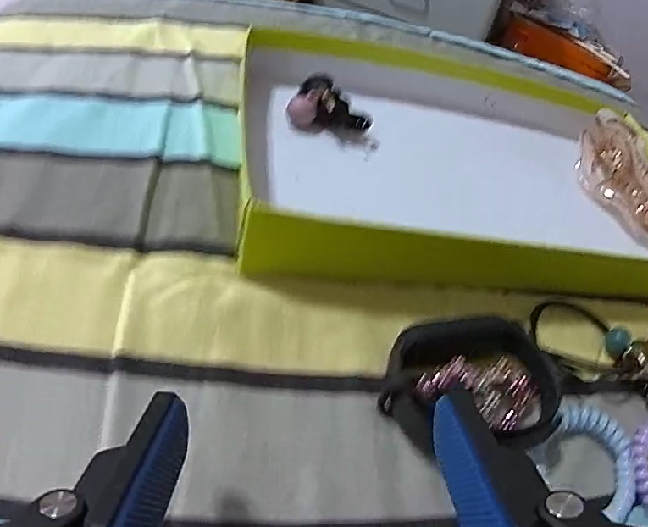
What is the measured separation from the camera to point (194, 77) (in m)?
0.276

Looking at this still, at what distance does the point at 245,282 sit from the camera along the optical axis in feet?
0.626

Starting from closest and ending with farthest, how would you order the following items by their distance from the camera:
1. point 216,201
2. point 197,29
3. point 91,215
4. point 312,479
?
point 312,479 → point 91,215 → point 216,201 → point 197,29

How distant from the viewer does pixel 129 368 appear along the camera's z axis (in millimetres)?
157

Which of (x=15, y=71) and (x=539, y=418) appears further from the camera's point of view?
(x=15, y=71)

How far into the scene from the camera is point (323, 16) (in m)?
0.373

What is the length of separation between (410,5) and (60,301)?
3.360ft

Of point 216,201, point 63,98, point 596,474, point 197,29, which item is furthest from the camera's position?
point 197,29

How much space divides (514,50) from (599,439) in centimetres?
117.2

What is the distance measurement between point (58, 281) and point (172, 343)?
0.162ft

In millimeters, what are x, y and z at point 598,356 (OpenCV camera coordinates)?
(124, 42, 210)

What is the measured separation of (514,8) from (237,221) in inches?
49.95

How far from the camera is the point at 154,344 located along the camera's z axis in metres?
0.166

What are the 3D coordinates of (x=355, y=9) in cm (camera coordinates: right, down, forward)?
(7.1, -54.8, 103.3)

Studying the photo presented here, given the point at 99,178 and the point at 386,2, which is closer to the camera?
the point at 99,178

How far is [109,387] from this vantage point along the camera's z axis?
5.96 inches

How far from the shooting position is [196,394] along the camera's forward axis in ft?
0.519

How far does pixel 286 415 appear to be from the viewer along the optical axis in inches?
6.37

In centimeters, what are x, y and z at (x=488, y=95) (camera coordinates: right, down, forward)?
(10.6, -10.8, 31.2)

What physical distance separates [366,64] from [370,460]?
222mm

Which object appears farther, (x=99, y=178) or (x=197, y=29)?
(x=197, y=29)

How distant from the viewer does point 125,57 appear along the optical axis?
0.916 feet

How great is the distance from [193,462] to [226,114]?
17.7cm
